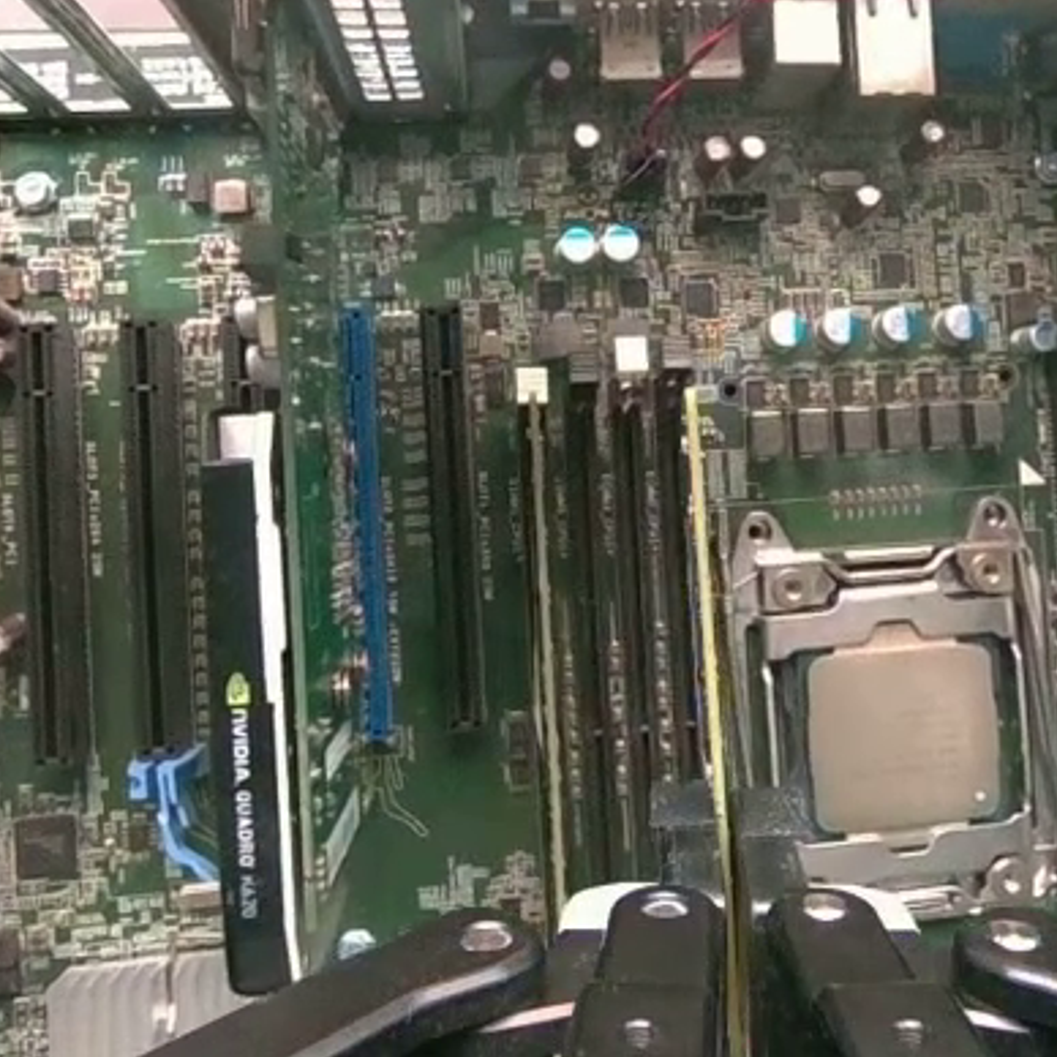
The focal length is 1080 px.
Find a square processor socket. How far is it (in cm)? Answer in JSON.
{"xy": [905, 712], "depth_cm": 23.9}
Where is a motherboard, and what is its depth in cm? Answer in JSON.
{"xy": [322, 527], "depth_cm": 18.3}
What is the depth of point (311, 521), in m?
0.174
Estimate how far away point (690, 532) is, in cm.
23.7
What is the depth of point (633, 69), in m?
0.230
